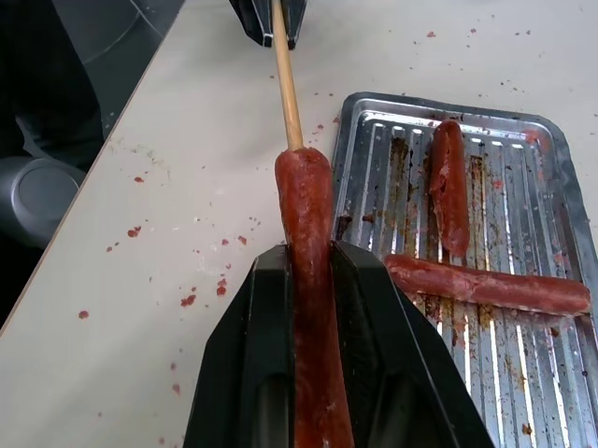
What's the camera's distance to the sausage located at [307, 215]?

Approximately 9.7 centimeters

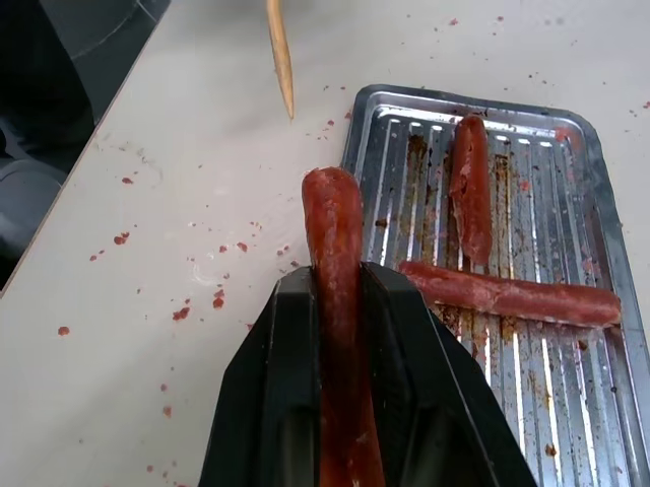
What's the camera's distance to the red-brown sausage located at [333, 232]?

Approximately 9.5 centimeters

